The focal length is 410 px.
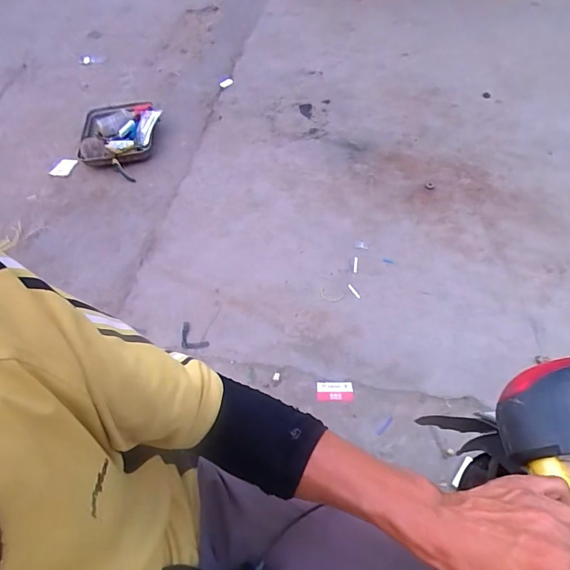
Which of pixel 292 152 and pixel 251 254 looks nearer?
pixel 251 254

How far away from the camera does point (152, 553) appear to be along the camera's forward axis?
0.39m

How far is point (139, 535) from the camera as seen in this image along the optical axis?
0.37 meters

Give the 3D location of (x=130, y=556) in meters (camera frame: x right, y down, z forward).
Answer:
(-0.130, 0.228, 0.340)

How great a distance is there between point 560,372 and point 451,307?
752 millimetres

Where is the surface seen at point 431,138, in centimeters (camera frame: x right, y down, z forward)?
(55.8, -56.0, 154.9)

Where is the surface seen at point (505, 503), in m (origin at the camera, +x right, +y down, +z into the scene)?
(0.180, 0.178, 0.331)

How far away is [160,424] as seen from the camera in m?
0.36

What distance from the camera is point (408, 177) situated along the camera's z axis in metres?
1.42

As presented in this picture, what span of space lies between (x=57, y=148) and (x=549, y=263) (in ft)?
5.43

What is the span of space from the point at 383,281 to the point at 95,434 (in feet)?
3.31

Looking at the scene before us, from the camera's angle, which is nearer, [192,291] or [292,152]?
[192,291]

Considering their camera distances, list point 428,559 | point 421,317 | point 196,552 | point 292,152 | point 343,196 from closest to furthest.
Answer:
point 428,559 → point 196,552 → point 421,317 → point 343,196 → point 292,152

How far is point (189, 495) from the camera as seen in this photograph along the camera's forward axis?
52.5 cm

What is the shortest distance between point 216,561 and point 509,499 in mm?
334

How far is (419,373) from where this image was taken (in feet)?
3.38

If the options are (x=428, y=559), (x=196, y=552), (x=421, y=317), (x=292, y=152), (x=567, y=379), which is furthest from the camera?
(x=292, y=152)

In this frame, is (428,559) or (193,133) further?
(193,133)

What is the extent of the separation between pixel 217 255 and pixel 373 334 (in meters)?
0.51

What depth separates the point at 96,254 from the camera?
1.19m

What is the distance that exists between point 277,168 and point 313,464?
1230mm

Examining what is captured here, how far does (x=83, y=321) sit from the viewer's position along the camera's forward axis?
0.30m

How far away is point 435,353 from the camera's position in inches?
41.78
